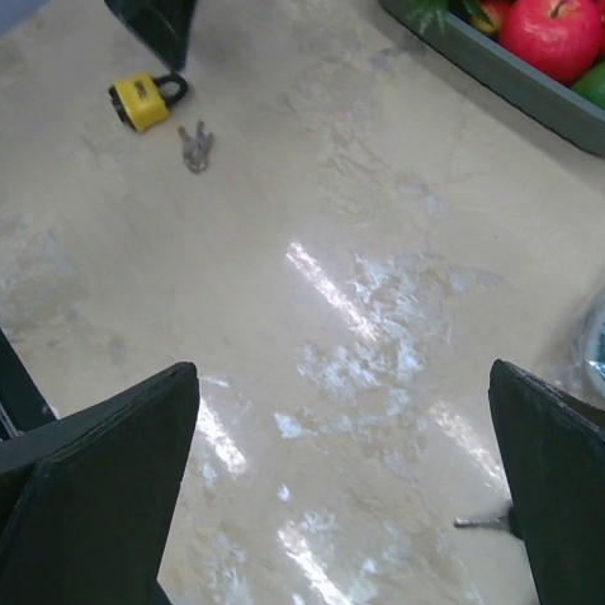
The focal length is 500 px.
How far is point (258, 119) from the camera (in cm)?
46.5
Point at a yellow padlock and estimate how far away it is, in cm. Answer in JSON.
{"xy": [141, 104], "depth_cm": 45.3}
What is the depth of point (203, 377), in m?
0.394
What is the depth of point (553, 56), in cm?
37.5
